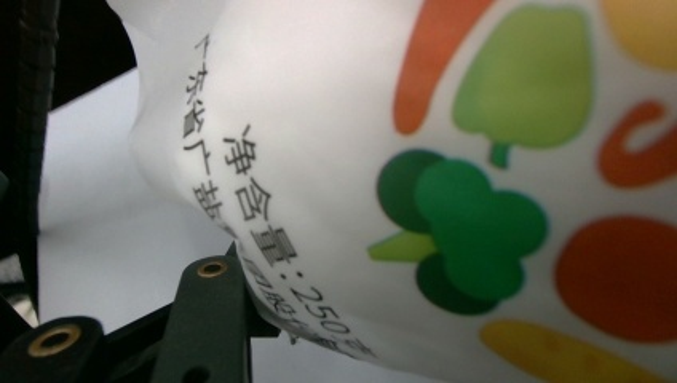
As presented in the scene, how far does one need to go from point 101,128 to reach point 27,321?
0.541ft

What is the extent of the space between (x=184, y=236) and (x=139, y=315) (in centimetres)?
4.2

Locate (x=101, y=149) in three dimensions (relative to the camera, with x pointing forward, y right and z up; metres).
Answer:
(0.260, -0.178, 0.032)

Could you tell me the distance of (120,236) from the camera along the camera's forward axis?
0.194 meters

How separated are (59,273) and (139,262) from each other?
0.164 ft

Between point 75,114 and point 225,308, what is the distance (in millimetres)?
331

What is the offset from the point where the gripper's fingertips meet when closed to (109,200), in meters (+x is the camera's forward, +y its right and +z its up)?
(0.106, -0.153, 0.001)

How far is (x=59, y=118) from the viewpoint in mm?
309

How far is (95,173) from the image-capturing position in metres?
0.241

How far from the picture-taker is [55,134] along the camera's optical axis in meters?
0.292

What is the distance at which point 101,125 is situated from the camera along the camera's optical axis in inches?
11.20

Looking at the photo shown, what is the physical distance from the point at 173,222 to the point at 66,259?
6.5 cm

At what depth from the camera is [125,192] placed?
21.9cm

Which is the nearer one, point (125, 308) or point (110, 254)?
point (125, 308)

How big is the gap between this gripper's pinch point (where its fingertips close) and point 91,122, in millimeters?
290

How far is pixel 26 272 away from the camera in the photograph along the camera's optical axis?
0.622 feet

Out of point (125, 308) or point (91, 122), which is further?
point (91, 122)

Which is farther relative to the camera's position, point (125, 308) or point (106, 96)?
point (106, 96)

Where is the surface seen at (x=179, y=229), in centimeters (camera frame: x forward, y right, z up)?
(18.7, -8.5, -2.1)

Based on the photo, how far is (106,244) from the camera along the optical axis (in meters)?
0.193

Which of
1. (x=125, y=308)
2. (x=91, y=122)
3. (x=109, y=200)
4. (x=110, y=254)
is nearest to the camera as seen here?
(x=125, y=308)

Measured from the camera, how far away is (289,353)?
13.1 cm

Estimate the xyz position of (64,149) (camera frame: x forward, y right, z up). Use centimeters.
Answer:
(27.3, -21.6, 3.3)

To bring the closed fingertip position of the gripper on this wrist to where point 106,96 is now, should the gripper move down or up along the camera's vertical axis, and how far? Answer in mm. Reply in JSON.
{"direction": "up", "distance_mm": 94}

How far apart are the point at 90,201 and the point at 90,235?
0.032 m

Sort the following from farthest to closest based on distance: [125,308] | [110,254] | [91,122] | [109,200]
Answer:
[91,122] → [109,200] → [110,254] → [125,308]
